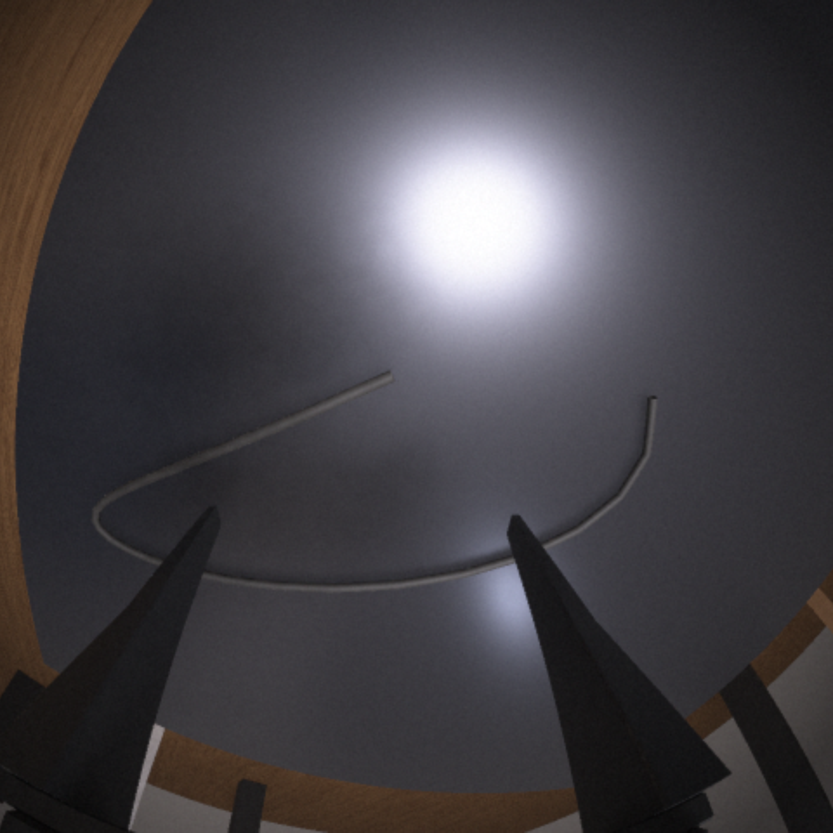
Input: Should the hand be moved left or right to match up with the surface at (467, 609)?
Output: right
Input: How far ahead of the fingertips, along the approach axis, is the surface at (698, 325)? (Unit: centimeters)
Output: 6.6 centimeters
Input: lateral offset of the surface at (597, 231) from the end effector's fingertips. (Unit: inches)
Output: right: 3.8 inches
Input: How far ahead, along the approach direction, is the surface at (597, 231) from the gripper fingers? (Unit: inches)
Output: 2.7 inches
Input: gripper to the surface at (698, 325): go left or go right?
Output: right
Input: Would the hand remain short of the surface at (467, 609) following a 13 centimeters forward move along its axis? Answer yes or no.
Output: no
